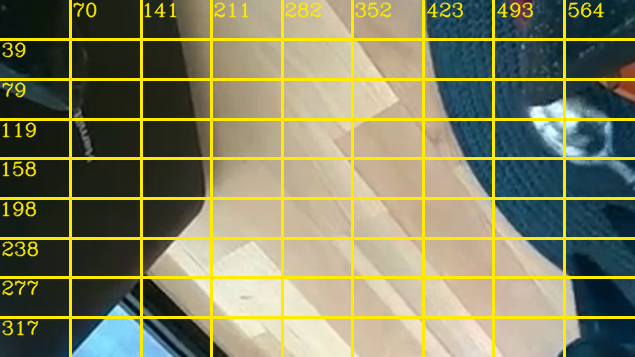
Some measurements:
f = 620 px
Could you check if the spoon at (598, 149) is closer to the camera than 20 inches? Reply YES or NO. YES
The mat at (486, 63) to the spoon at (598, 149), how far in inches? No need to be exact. Around 3 inches, point to point.
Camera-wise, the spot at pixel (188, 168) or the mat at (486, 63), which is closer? The mat at (486, 63) is in front.
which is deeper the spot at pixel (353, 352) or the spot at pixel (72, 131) That would be the spot at pixel (353, 352).
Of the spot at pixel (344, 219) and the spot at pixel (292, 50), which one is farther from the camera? The spot at pixel (344, 219) is more distant.
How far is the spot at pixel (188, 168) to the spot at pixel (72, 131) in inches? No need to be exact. I'd say 4 inches.
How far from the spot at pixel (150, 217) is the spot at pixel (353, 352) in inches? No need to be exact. It's about 7 inches.
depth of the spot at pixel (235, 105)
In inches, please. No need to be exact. 14 inches, roughly.
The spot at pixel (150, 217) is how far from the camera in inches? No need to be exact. That's 13 inches.
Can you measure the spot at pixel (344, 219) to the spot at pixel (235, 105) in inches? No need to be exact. Somewhere around 4 inches.
